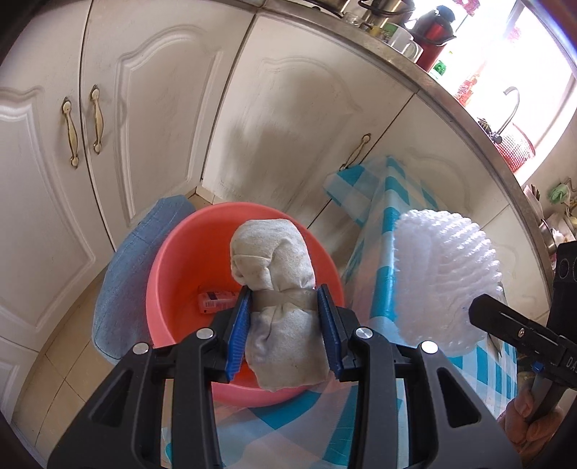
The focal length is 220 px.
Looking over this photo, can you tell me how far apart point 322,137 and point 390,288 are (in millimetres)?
443

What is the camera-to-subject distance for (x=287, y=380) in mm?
88

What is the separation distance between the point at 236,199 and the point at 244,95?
0.365 m

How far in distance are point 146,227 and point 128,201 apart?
0.332 meters

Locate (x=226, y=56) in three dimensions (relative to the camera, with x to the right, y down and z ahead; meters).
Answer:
(-0.144, -0.442, 0.398)

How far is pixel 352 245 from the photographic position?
2.257 ft

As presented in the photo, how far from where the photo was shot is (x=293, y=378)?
3.47 inches

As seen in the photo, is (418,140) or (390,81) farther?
(418,140)

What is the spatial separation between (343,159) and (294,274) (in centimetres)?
48.6

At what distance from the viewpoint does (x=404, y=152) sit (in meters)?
0.445

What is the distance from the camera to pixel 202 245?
10.81 inches

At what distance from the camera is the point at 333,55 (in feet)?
1.187

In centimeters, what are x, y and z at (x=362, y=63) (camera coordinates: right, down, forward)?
(16.8, -37.5, 35.1)

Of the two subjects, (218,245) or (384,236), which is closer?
(384,236)

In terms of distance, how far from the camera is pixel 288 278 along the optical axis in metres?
0.111

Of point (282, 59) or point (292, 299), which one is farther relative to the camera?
point (282, 59)

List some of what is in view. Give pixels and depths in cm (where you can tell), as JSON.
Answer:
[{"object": "small pink packet", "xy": [216, 301], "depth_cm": 35.7}, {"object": "blue cushion", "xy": [123, 289], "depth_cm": 18.1}, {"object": "red plastic basin", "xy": [180, 274]}]

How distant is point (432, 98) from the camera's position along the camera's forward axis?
1.062 feet
